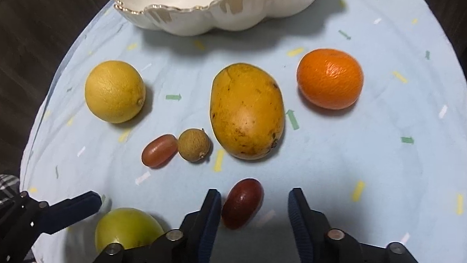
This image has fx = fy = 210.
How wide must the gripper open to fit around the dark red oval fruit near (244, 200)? 2 centimetres.
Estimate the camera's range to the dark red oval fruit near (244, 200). 12 centimetres.
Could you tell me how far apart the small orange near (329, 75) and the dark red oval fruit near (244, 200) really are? 9 centimetres.
